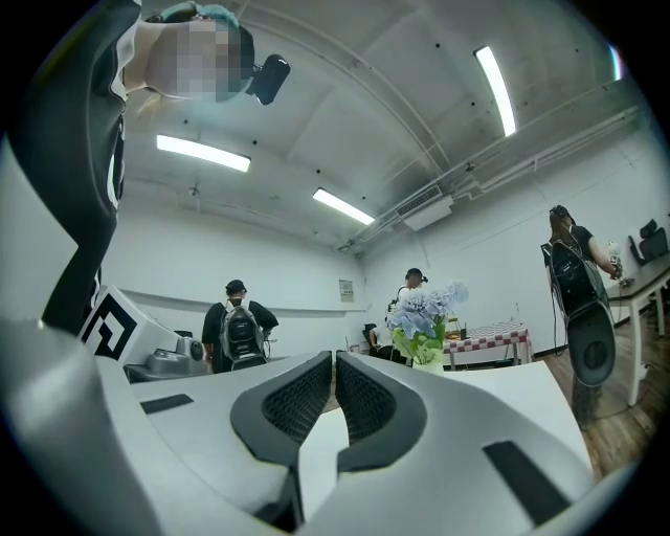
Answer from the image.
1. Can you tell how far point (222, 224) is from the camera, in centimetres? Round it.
250 cm or so.
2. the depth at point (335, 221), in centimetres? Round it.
I'd say 350 cm.
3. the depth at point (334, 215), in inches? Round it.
Looks like 130 in.
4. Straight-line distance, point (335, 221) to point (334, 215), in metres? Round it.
I'd say 0.22 m.
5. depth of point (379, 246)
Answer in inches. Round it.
160 in.
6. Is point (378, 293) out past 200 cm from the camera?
Yes.
